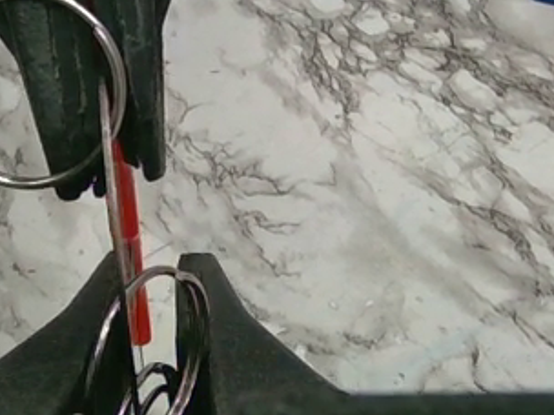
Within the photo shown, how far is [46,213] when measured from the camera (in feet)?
1.30

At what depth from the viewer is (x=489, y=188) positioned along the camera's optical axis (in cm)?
40.3

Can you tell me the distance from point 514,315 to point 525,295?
14 mm

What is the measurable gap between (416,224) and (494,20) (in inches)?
7.64

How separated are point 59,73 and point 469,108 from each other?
0.40 meters

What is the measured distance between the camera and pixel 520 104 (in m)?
0.45

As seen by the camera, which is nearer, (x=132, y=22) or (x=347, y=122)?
(x=132, y=22)

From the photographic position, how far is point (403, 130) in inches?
17.12

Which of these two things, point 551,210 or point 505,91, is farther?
point 505,91

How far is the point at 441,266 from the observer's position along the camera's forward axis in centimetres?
37.0

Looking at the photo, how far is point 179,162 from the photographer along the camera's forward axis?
0.42 metres

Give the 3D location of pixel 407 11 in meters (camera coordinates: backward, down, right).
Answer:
(-0.514, -0.139, 0.091)

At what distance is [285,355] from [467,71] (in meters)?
0.41

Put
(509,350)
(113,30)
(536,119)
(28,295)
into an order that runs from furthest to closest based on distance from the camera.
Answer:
(536,119), (28,295), (509,350), (113,30)

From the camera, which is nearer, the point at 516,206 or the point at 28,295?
the point at 28,295

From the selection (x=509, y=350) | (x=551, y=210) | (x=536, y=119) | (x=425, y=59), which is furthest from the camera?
(x=425, y=59)

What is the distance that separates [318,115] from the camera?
1.462ft

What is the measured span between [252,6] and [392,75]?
12.7 cm

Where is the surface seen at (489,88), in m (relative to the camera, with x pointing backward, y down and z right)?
(-0.457, -0.074, 0.130)

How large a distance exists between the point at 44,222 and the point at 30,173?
0.146ft

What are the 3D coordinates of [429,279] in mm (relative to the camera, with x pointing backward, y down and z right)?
(-365, 35, 74)

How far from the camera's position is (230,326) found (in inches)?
3.99

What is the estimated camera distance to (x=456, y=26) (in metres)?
0.50
